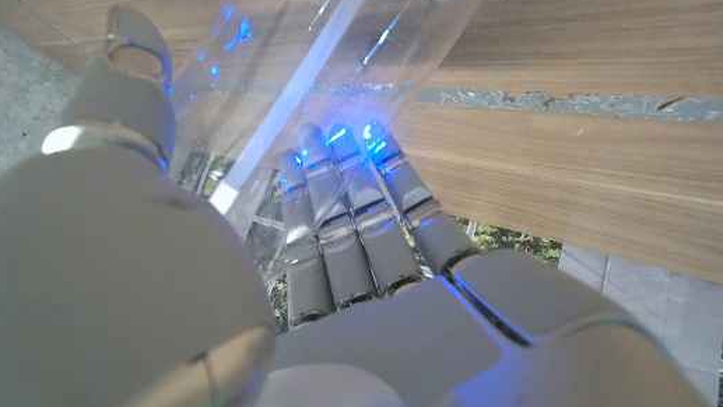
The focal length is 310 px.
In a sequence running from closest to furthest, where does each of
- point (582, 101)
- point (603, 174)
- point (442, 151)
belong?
point (582, 101)
point (603, 174)
point (442, 151)

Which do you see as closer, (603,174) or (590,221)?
(603,174)

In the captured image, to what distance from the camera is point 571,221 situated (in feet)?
1.149

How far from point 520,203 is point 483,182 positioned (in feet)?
0.163

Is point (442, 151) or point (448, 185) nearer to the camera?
point (442, 151)

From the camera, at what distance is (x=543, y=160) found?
27.4 centimetres

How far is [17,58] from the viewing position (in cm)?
60.4

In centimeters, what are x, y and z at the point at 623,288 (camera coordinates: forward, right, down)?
(36.9, 30.0, 9.1)

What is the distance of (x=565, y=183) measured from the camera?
0.960 ft

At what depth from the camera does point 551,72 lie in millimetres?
199

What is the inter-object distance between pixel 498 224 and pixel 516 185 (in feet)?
0.411

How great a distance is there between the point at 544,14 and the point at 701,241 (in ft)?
0.857

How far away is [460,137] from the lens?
295mm

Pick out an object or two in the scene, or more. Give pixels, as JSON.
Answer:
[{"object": "clear bottle wall", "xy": [325, 52]}]

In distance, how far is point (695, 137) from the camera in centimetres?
19.9

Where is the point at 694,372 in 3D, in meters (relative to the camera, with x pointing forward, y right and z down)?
(0.321, 0.333, 0.157)

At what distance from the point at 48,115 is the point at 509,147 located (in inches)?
35.36

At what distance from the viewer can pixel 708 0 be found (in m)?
0.141
